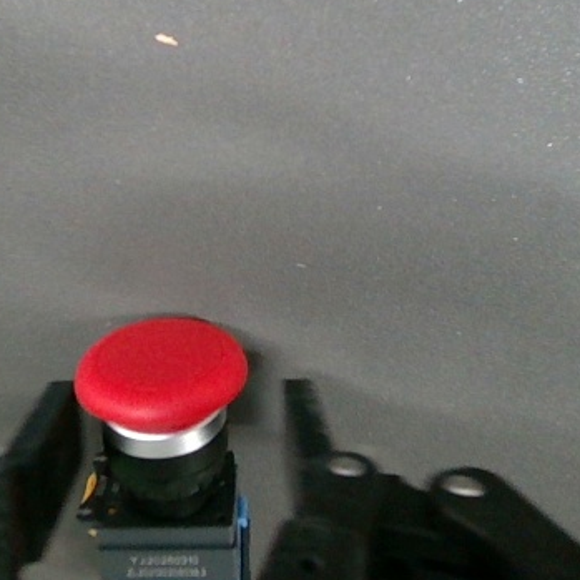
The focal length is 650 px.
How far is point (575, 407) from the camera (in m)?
0.169
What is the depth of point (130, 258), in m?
0.162
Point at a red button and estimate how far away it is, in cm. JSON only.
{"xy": [160, 374], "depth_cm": 14.1}
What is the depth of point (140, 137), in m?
0.154
